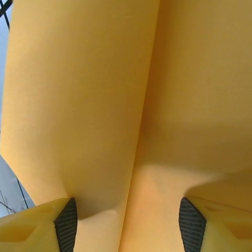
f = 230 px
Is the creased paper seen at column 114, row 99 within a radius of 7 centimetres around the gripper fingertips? Yes.
